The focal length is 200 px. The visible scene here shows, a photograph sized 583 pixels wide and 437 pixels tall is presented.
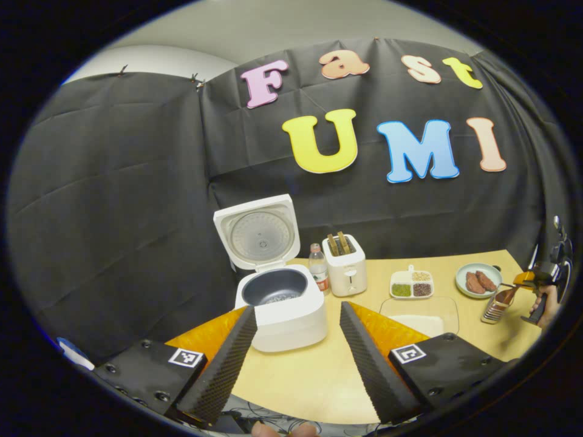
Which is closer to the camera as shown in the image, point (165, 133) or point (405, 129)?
point (405, 129)

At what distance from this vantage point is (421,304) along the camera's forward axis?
0.469m

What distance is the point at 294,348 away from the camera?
0.430 meters

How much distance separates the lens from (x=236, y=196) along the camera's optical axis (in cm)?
108.9

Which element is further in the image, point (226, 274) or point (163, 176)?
point (226, 274)

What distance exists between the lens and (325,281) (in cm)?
65.8

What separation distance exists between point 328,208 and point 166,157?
90.4cm

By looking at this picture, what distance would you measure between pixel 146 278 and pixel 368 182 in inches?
44.58

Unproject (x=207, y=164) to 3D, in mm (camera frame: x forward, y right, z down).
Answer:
(1083, -521, -379)

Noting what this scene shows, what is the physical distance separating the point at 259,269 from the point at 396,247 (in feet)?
2.224

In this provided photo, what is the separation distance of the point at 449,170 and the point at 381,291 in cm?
68.0

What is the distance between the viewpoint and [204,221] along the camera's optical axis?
1.021 metres

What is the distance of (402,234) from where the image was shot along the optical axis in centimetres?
83.6

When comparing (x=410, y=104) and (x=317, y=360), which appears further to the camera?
(x=410, y=104)

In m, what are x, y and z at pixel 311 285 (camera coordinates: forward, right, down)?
(0.534, 0.057, 0.223)

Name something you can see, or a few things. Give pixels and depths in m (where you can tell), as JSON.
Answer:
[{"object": "toaster", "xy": [347, 271], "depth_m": 0.598}, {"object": "water bottle", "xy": [319, 275]}, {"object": "white rice cooker", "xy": [283, 308], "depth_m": 0.428}, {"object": "wire chopstick holder", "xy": [492, 311]}]

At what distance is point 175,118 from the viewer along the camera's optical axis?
2.794ft

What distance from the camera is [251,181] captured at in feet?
3.374
